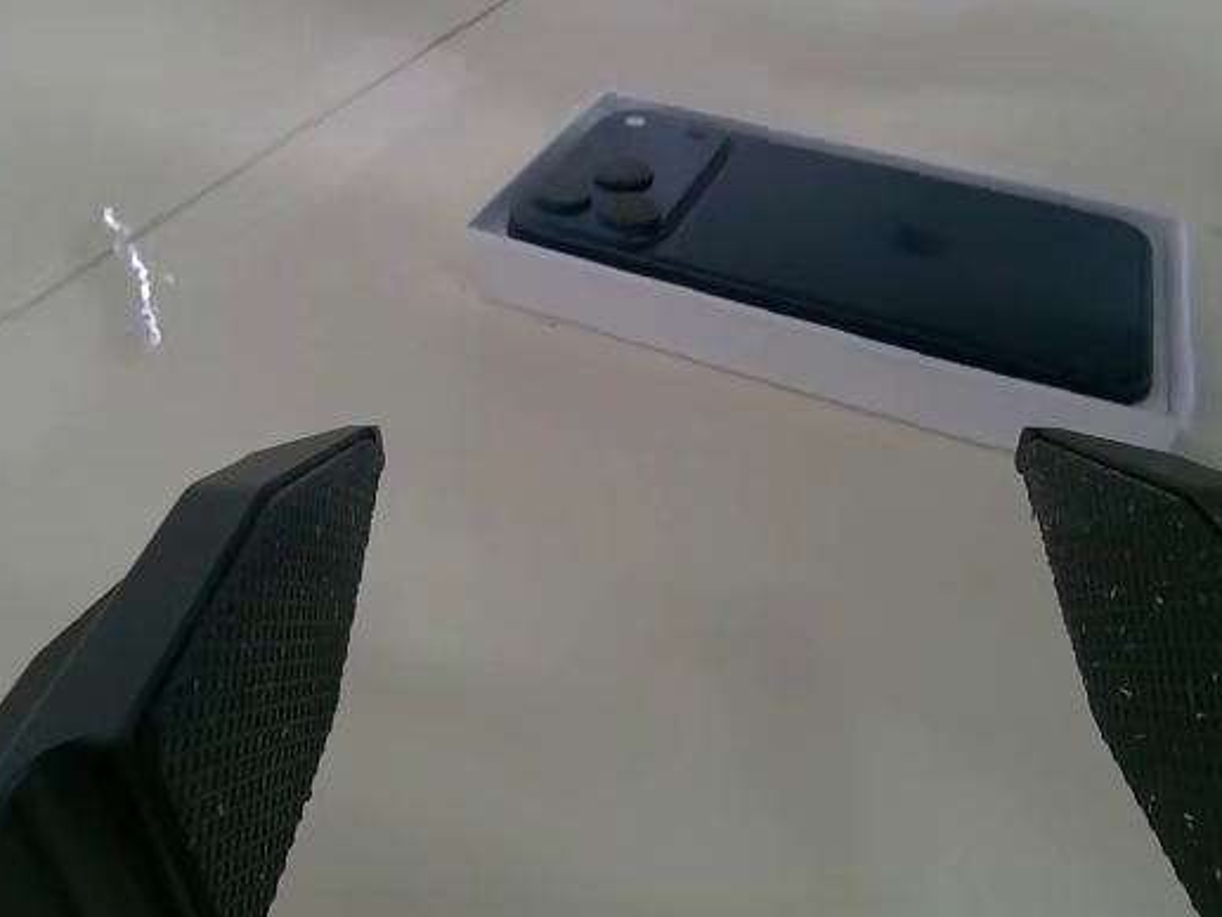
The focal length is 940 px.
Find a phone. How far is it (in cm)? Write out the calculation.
Pixel: (908, 256)
Endpoints: (537, 161), (1152, 320)
Size in pixels = √((1152 - 537)² + (320 - 161)²) = 635 px
True size ≈ 16.4 cm
Distance from the camera = focal length × true size / size in pixels = 940 × 16.4 / 635 = 24.3 cm
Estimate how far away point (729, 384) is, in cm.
23.2
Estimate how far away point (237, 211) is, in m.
0.285
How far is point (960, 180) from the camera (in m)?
0.266
